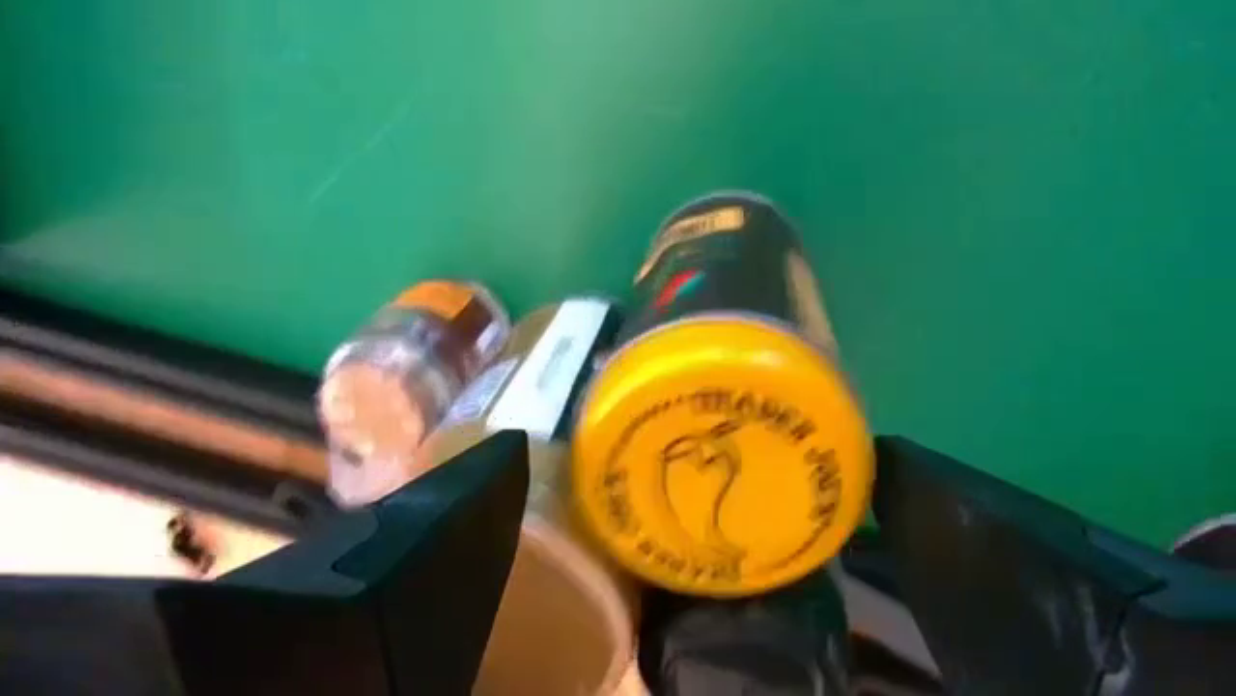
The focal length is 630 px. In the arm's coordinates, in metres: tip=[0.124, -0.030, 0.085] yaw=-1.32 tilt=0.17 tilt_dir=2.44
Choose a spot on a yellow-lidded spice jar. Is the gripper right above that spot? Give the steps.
Yellow-lidded spice jar: at (725, 435)
Where the gripper would land: (681, 464)
Gap right in the image ≈ 0.006 m
Gap up in the image ≈ 0.012 m
Image right, in the arm's axes = (cos(yaw), sin(yaw)) = (cos(-1.32), sin(-1.32)) = (0.248, -0.969)
Image up, in the arm's axes = (-sin(yaw), cos(yaw)) = (0.969, 0.248)
Move = gap right × image right + gap up × image up = 0.006 × (0.248, -0.969) + 0.012 × (0.969, 0.248) = (0.013, -0.003) m
Target = tip + move = (0.124, -0.030) + (0.013, -0.003) = (0.137, -0.033) m
Distance to move = √(0.013² + (-0.003)²) = 0.013 m
Lined up (within 0.02 m)? 0.013 < 0.02, so yes
